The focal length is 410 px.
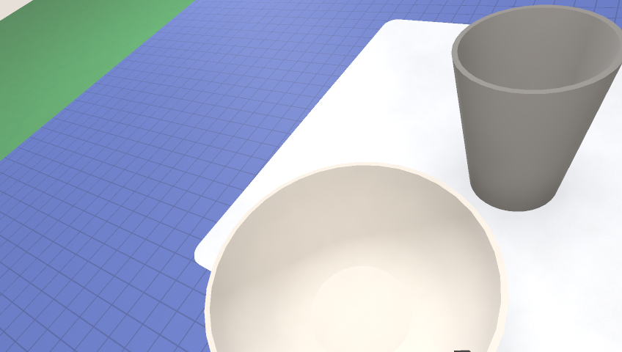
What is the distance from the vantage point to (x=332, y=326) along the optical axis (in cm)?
24.7

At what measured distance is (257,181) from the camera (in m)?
0.351

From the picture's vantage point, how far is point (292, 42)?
1.624 ft

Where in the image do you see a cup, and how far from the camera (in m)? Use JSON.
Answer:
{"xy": [536, 123], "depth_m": 0.203}

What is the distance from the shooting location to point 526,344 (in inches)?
8.59

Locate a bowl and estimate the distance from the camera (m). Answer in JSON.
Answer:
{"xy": [359, 268], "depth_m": 0.268}

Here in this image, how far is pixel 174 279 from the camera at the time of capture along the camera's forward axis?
30.5 cm

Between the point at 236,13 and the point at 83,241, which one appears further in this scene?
the point at 236,13

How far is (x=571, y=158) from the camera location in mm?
236

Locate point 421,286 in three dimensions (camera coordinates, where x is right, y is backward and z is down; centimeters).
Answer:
(6.6, -24.8, 6.6)

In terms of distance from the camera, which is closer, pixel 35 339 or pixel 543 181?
pixel 543 181

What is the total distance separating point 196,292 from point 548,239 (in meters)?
0.235

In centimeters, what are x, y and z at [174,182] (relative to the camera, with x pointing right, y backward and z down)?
(-12.6, -37.9, 0.6)

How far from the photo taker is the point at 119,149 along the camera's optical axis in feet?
1.431

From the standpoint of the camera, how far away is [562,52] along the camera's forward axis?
239 mm

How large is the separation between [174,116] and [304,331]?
0.296m

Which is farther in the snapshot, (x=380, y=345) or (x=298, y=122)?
(x=298, y=122)

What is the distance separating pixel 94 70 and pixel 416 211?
2.737m

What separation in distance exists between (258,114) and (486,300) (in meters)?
0.283
